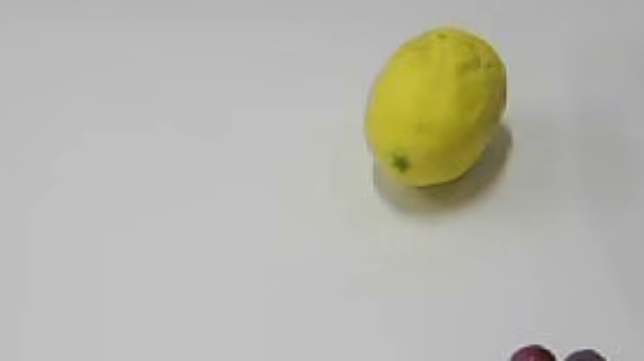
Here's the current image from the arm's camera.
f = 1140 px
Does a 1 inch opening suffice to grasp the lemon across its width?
no

